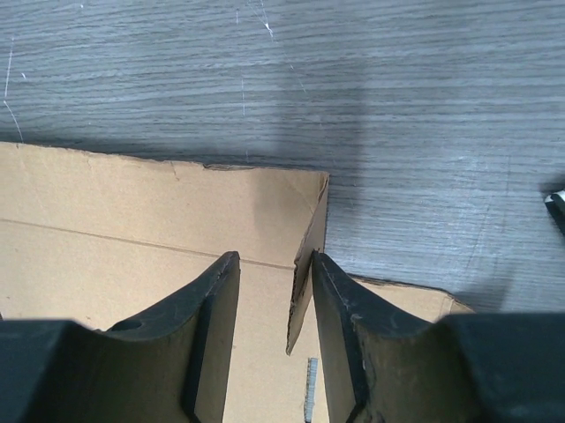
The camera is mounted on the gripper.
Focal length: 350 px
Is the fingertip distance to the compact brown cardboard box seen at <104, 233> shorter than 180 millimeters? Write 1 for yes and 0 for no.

1

